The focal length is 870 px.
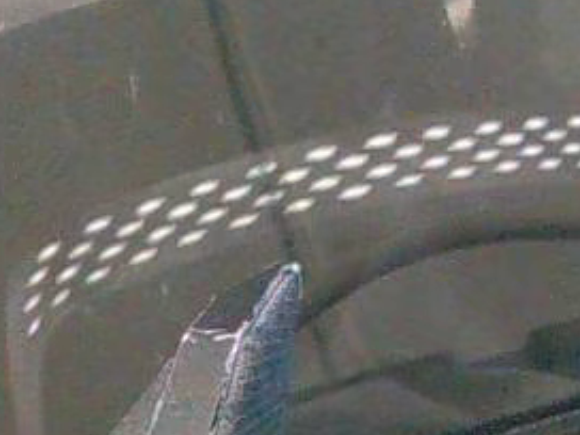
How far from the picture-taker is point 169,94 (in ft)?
1.101

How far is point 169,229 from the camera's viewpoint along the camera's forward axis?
349 mm

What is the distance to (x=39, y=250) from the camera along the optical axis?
341 millimetres

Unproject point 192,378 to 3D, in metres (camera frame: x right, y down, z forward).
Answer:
(-0.009, 0.015, 0.086)

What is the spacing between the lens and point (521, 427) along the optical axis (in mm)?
395

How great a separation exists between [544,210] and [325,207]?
9.9cm

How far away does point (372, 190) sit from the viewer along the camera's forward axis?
36.0cm

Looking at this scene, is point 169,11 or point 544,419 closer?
point 169,11

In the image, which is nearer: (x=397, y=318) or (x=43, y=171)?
(x=43, y=171)

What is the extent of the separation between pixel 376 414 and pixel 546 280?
3.82 inches

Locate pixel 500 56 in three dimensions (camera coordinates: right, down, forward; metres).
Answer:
(0.087, -0.067, 0.352)

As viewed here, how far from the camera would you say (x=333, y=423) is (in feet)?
1.255

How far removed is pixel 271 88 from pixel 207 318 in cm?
25.3

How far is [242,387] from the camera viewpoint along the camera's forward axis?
0.277ft

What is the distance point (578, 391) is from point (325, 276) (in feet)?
0.450

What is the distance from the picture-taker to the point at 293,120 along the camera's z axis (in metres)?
0.346

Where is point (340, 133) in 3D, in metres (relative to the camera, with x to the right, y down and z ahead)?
(0.021, -0.034, 0.350)

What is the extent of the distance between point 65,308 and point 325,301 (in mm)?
103

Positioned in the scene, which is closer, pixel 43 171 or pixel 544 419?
pixel 43 171

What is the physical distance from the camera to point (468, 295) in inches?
14.97
